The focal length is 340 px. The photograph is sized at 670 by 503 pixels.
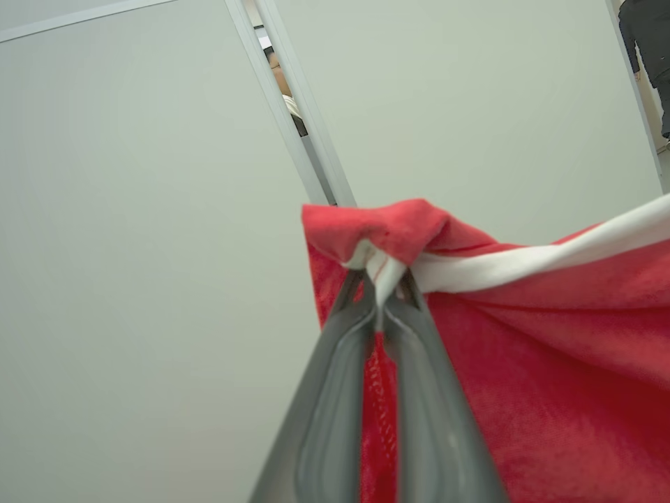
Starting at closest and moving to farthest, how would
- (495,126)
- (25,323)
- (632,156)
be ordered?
(25,323)
(495,126)
(632,156)

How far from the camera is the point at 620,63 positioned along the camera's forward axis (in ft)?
2.858

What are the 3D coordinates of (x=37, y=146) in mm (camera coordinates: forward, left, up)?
(533, 448, 159)

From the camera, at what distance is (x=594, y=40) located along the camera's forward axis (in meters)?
0.844

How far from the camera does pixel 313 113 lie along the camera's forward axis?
2.183 ft

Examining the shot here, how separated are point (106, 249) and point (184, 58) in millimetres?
340

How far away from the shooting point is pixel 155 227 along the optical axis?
58.7 centimetres

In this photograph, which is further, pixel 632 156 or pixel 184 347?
pixel 632 156

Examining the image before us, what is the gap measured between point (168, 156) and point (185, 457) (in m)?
0.525

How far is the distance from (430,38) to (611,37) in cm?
60.7

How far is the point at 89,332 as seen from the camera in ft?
1.894

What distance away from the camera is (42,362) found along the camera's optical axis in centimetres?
56.3

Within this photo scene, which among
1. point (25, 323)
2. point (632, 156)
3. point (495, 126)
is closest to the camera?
point (25, 323)

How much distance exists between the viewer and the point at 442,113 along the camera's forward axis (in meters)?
0.741

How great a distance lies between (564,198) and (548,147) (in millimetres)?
142

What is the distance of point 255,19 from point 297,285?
1.627 ft

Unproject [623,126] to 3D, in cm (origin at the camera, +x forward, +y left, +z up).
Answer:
(88.2, -83.5, 36.1)

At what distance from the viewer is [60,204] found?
54.6 centimetres

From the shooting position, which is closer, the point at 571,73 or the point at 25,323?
the point at 25,323

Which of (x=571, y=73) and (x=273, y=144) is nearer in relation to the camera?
(x=273, y=144)

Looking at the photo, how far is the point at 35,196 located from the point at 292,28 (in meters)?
0.522

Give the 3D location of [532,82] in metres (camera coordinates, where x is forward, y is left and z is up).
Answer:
(0.795, -0.497, 0.428)

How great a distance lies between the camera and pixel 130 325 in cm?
59.5
